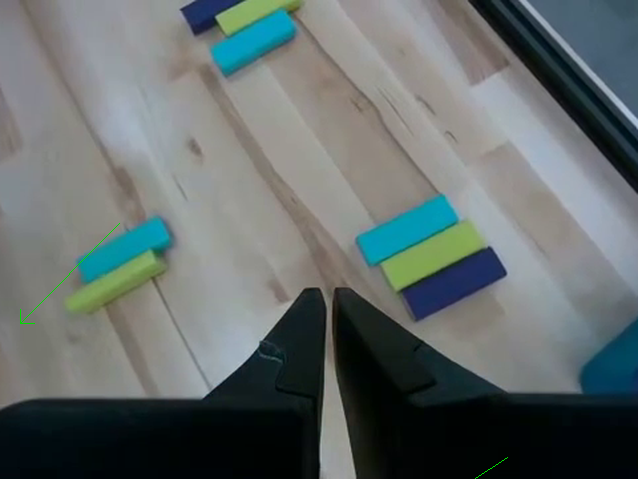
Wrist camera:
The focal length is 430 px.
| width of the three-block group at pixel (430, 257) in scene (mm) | 77 |
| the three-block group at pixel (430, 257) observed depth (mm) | 321 |
